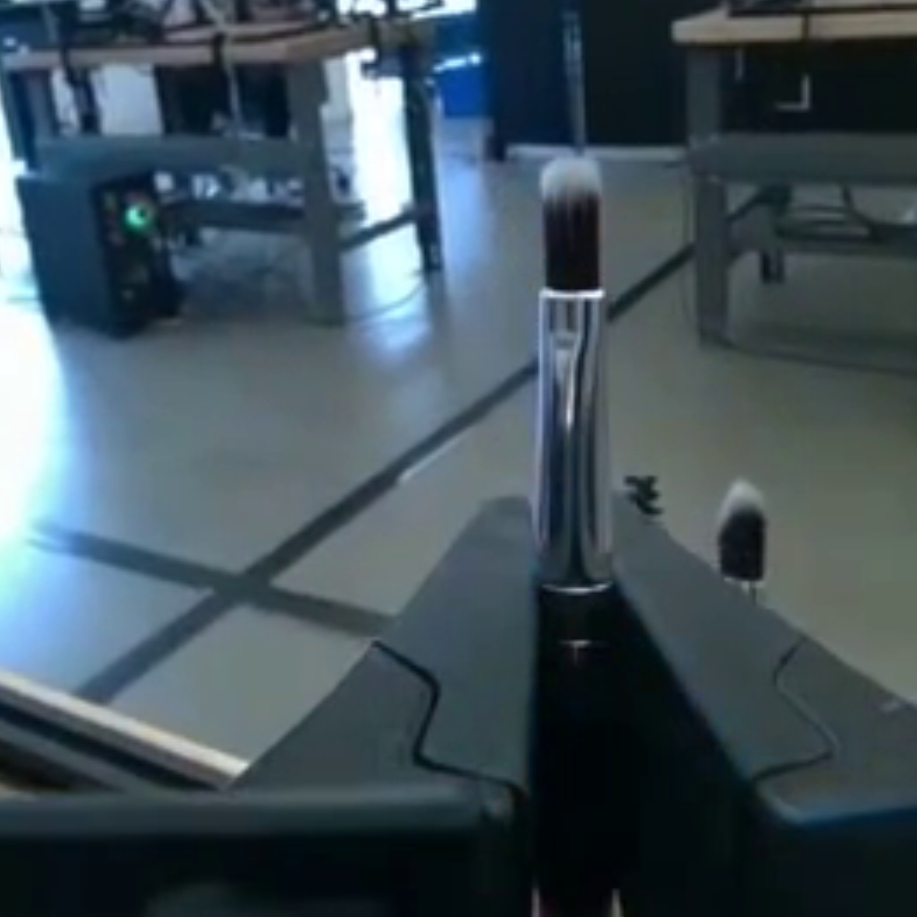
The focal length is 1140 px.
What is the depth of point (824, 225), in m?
3.01
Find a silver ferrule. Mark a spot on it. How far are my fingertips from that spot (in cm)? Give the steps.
Where the fingertips would meet: pixel (577, 554), depth ≈ 10.9 cm
Silver ferrule: pixel (568, 337), depth ≈ 9.9 cm
Forward = object depth - fingertip depth = 9.9 - 10.9 = -1.0 cm
Right of the fingertips ≈ -0.2 cm
Down from the fingertips ≈ -2.0 cm
Total distance = √(forward² + right² + down²) = √((-1.0)² + (-0.2)² + (-2.0)²) = 2.2 cm
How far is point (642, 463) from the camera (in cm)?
241.5
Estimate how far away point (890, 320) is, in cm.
303.5
